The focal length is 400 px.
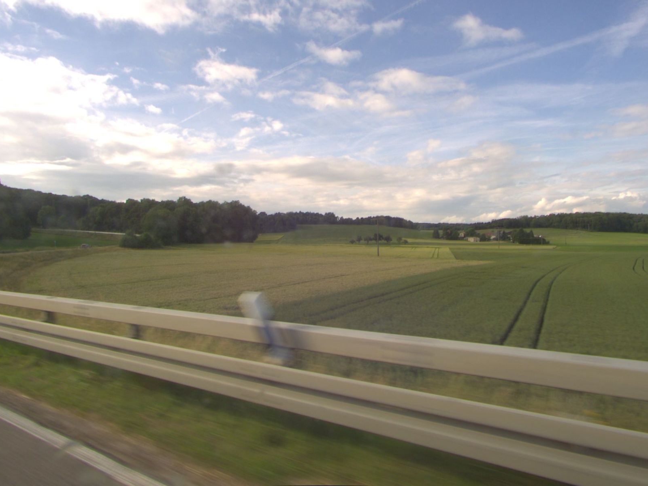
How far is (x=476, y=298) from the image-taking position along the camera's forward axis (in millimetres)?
45479

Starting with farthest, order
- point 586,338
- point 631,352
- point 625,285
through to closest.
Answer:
point 625,285, point 586,338, point 631,352

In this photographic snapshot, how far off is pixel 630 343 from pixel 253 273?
5524 centimetres

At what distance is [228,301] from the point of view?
139ft

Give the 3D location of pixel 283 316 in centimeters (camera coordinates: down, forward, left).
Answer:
(609, 3430, 348)

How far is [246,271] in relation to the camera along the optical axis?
73126mm

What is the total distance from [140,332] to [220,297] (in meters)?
44.6

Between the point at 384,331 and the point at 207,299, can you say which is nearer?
the point at 384,331

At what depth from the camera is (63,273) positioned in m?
69.2

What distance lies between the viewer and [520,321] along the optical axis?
111 feet

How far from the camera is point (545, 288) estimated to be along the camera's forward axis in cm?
5291

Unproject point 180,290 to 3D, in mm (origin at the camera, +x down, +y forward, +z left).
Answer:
(5966, 51927, 18866)

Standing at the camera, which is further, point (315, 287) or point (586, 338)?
point (315, 287)

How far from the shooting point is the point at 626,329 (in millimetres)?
31062

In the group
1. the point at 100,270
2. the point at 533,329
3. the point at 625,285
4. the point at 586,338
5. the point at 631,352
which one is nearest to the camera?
the point at 631,352

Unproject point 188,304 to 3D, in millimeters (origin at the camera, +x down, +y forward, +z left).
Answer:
(6172, 41265, 14152)

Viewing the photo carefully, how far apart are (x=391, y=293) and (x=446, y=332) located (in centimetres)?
1930

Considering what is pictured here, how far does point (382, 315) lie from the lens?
34637 millimetres

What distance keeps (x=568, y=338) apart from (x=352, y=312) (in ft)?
54.4

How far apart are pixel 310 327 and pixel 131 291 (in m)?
30.9

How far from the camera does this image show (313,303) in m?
40.3

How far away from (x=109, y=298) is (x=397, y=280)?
38.4m

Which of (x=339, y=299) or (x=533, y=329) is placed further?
(x=339, y=299)
